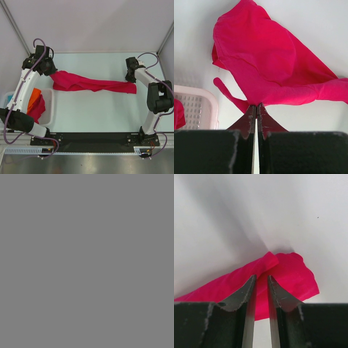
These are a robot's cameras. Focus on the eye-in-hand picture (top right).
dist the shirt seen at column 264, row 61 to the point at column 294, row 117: 213 mm
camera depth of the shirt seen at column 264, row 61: 356 mm
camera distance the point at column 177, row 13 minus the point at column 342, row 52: -130 mm
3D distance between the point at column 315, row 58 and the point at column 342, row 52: 105 mm
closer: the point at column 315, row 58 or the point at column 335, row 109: The point at column 315, row 58
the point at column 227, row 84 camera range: 380 mm
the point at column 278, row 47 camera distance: 371 mm
